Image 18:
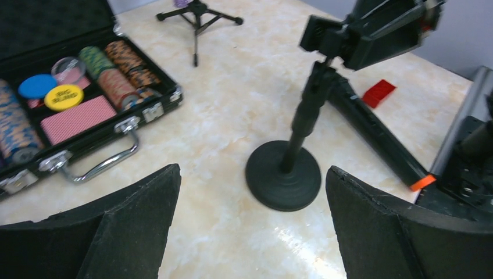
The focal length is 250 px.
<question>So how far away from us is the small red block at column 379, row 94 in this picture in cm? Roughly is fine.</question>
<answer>The small red block at column 379, row 94 is at a depth of 46 cm.</answer>
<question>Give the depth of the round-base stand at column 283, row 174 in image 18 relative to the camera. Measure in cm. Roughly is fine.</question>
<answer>The range from the camera to the round-base stand at column 283, row 174 in image 18 is 35 cm.</answer>
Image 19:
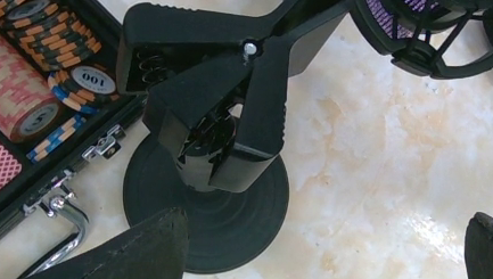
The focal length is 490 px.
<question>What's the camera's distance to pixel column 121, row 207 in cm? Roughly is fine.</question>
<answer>The distance between the lens and pixel column 121, row 207 is 34 cm.</answer>
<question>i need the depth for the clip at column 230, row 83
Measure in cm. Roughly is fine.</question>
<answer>As far as I can tell, the clip at column 230, row 83 is 13 cm from the camera.</answer>
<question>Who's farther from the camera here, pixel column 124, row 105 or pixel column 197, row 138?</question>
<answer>Of pixel column 124, row 105 and pixel column 197, row 138, the more distant from the viewpoint is pixel column 124, row 105.</answer>
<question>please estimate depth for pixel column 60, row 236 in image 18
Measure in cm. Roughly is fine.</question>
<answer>Pixel column 60, row 236 in image 18 lies at roughly 6 cm from the camera.</answer>
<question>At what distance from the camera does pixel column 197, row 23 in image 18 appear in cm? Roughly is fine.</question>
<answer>The picture puts pixel column 197, row 23 in image 18 at a depth of 53 cm.</answer>
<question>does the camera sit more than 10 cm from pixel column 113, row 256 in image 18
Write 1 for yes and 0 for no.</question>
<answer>0</answer>
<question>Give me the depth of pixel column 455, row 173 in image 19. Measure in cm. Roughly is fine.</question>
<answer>From where the picture was taken, pixel column 455, row 173 in image 19 is about 36 cm away.</answer>
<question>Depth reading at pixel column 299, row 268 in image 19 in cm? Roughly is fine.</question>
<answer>Seen from the camera, pixel column 299, row 268 in image 19 lies at a depth of 34 cm.</answer>
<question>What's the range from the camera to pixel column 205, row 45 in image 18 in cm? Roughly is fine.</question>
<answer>The camera depth at pixel column 205, row 45 in image 18 is 54 cm.</answer>
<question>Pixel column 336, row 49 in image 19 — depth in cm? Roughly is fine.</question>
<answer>Pixel column 336, row 49 in image 19 has a depth from the camera of 38 cm.</answer>
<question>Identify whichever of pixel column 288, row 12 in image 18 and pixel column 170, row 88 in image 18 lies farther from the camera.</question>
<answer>Seen from the camera, of pixel column 288, row 12 in image 18 and pixel column 170, row 88 in image 18 the further one is pixel column 288, row 12 in image 18.</answer>
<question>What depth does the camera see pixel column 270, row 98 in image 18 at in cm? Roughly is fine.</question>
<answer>The distance between the lens and pixel column 270, row 98 in image 18 is 46 cm.</answer>
